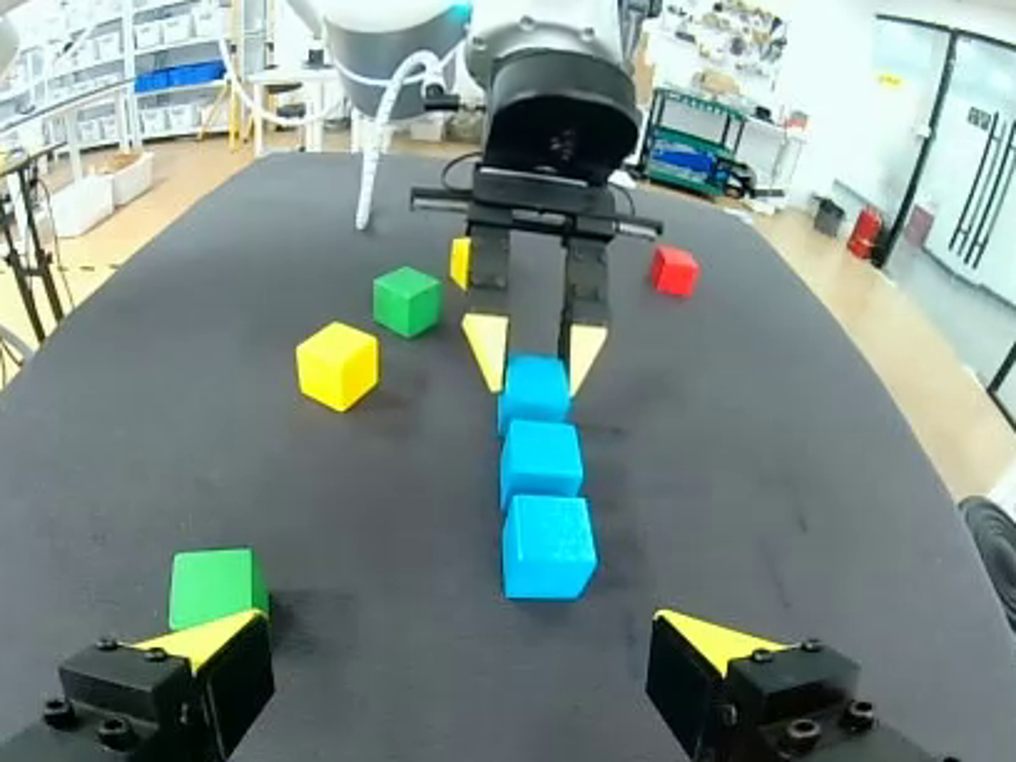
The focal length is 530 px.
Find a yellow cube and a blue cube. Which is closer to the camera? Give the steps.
Yellow cube: pixel (339, 359), depth ≈ 24.8 cm
Blue cube: pixel (549, 546), depth ≈ 18.6 cm
Comparison: 18.6 < 24.8
Closer: blue cube
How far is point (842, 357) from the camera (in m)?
0.388
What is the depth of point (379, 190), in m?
0.512
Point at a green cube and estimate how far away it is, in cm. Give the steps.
Location: (404, 292)
Opposite edges: (374, 302), (442, 302)
Apparent size = 442 - 374 = 68 px
Real size ≈ 4.1 cm
Distance = focal length · real size / apparent size = 530 · 4.1 / 68 = 32.0 cm
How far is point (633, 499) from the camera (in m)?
0.246
